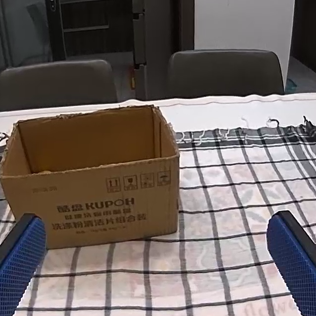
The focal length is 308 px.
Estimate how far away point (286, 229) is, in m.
0.096
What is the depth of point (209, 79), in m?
0.907
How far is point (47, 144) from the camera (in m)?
0.491
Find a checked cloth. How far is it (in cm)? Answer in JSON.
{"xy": [200, 286], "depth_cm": 37.0}
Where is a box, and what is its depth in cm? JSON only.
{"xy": [91, 182], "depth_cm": 36.8}
